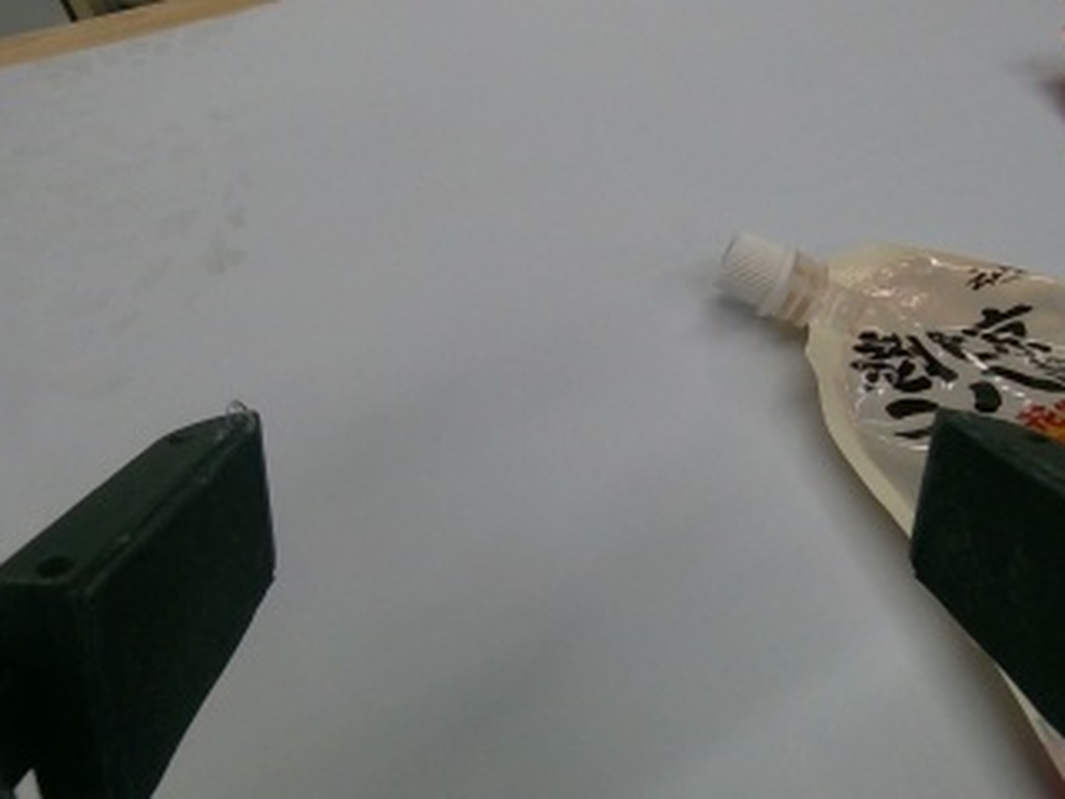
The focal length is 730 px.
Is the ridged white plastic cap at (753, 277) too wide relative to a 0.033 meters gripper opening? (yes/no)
No
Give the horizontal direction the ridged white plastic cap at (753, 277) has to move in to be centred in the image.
Left
